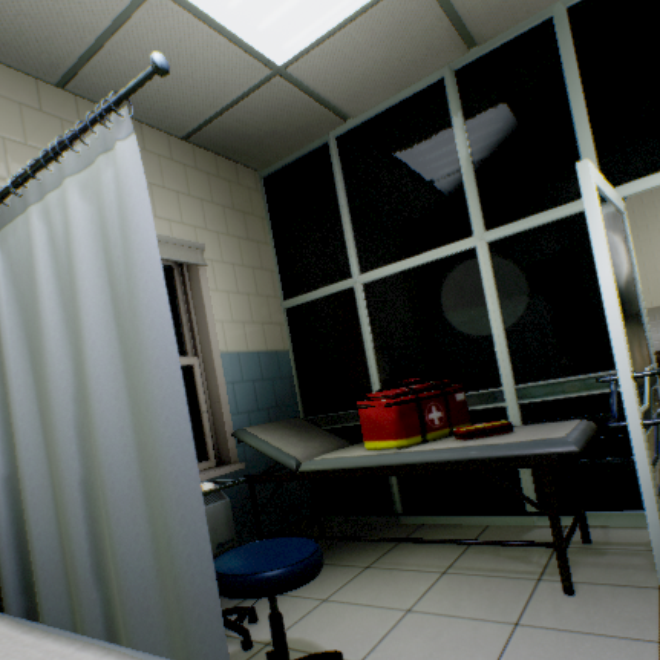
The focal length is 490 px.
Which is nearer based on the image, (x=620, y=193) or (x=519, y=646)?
(x=519, y=646)

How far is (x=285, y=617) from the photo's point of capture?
2.41 metres

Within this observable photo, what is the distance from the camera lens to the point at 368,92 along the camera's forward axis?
3.93 metres

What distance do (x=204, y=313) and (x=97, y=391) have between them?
99.8 inches

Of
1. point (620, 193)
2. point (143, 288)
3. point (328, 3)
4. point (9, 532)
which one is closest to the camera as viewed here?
point (143, 288)

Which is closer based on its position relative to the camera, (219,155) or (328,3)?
(328,3)

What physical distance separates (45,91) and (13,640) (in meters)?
3.21

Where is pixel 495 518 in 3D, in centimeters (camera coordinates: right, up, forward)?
(118, -137, 351)

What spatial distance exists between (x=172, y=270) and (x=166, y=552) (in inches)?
118

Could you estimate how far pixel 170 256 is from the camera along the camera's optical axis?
347 cm

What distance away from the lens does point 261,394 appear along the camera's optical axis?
4045 millimetres

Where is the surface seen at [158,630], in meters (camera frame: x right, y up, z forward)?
(-0.44, -0.76, 1.12)

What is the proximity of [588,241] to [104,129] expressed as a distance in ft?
9.90

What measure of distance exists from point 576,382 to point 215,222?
2.91 metres

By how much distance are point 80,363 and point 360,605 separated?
197 centimetres

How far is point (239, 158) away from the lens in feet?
14.5

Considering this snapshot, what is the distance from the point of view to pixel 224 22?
2.95 metres

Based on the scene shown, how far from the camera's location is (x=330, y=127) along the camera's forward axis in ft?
14.0

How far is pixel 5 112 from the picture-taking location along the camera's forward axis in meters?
2.79

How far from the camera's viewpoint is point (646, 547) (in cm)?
273

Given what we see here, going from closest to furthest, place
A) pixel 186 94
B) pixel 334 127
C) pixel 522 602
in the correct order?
pixel 522 602, pixel 186 94, pixel 334 127

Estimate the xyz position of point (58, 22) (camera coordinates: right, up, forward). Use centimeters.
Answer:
(-144, 160, 267)

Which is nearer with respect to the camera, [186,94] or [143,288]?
[143,288]
